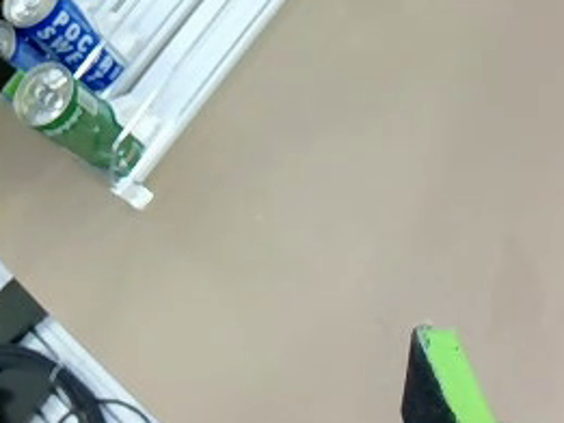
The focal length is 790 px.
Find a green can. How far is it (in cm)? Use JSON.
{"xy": [52, 104], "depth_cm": 58.2}
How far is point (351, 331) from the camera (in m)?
0.579
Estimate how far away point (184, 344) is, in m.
0.622
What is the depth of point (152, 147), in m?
0.692
